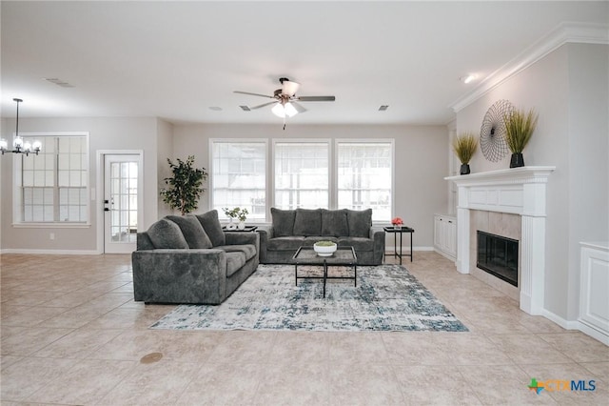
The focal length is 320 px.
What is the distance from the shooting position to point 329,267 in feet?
17.7

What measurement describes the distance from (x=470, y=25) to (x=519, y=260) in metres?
2.57

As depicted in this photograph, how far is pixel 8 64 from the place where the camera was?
388 centimetres

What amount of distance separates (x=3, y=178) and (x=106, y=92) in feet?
12.7

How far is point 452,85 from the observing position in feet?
15.0

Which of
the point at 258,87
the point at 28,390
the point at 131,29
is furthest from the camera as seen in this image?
the point at 258,87

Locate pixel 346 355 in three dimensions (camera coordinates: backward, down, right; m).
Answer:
(-2.46, 1.16, 0.32)

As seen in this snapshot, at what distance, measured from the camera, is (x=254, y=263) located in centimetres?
500

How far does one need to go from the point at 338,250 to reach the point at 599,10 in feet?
12.2

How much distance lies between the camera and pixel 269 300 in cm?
375

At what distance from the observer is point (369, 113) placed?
6152mm

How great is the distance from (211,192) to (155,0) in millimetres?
4921

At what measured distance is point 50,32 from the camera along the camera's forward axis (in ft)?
10.2

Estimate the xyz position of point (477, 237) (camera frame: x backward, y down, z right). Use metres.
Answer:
(-4.78, 0.51, 2.55)

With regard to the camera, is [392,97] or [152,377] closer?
[152,377]

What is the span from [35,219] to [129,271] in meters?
3.36

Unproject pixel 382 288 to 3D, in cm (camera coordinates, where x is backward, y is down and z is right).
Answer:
(-423, 111, 101)

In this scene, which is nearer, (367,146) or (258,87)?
(258,87)

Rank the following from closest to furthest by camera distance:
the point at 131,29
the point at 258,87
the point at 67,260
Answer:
the point at 131,29 < the point at 258,87 < the point at 67,260

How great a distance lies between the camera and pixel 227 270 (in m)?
3.72

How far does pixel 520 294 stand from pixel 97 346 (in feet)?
13.7

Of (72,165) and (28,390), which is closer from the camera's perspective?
(28,390)

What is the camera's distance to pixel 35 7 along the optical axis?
8.85ft
